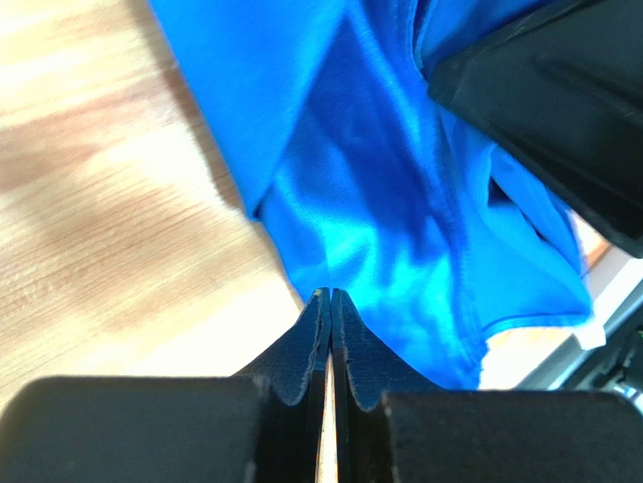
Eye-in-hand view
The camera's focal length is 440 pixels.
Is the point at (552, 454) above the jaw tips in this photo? No.
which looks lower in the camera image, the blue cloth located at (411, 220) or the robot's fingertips The robot's fingertips are lower in the camera image.
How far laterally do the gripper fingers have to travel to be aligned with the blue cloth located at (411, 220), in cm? I'd say 3.2 centimetres right.
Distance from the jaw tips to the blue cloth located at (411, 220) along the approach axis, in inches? The blue cloth located at (411, 220) is 1.5 inches ahead.
